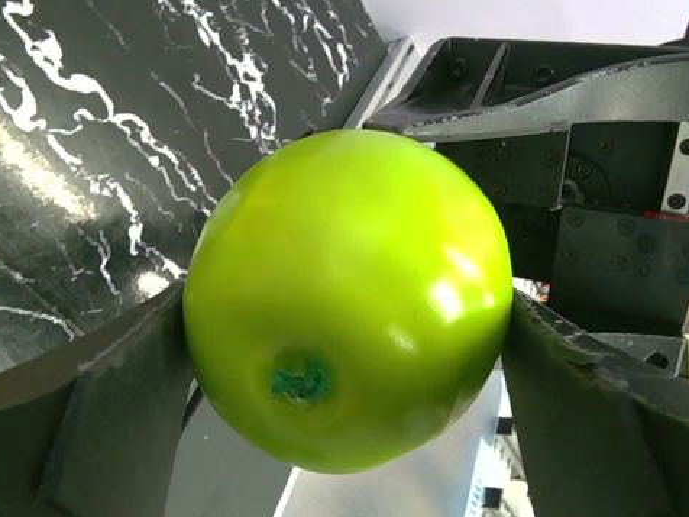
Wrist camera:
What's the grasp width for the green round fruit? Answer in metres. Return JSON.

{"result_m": 0.070}

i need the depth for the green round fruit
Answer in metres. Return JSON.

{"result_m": 0.108}

